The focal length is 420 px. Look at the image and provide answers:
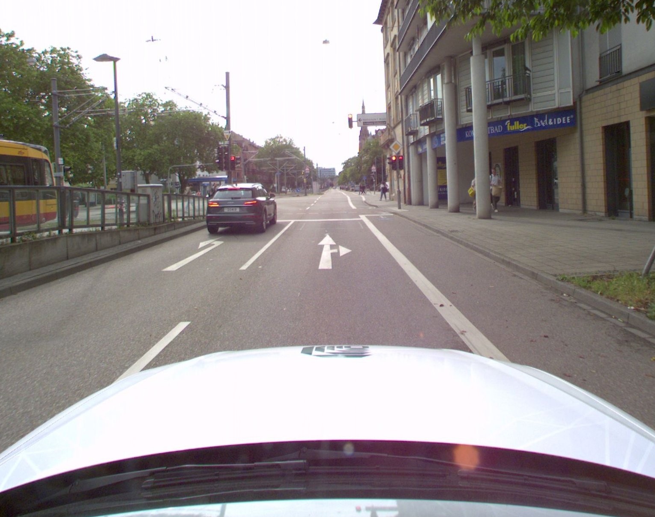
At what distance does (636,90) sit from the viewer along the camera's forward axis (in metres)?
11.4

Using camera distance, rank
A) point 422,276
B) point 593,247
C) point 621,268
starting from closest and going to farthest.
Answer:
point 621,268 < point 422,276 < point 593,247

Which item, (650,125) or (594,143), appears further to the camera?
(594,143)

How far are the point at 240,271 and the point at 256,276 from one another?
0.59m

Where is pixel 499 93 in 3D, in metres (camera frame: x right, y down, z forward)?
(6.73, -6.33, 15.38)

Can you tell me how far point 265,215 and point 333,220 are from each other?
14.2 feet

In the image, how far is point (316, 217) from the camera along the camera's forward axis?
62.7 feet

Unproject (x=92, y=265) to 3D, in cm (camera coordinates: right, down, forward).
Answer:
(-458, 11, 824)

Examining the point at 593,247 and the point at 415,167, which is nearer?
the point at 593,247

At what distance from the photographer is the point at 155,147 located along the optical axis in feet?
253

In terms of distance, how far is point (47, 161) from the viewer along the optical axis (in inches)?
645

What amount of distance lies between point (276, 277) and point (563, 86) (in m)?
13.3

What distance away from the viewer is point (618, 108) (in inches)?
482

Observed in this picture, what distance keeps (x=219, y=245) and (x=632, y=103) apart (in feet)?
41.2

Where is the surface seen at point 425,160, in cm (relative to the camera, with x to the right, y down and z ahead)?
(617, -611, 2546)

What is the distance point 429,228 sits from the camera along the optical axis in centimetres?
1355

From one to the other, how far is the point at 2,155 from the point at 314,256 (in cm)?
1224

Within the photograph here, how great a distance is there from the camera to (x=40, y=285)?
22.5 ft

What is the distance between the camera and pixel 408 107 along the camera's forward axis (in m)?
25.3

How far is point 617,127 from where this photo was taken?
1309 centimetres

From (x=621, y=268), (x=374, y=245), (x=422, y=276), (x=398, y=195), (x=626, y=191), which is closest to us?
(x=621, y=268)

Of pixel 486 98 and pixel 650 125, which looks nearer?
pixel 650 125

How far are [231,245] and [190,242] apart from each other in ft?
4.79
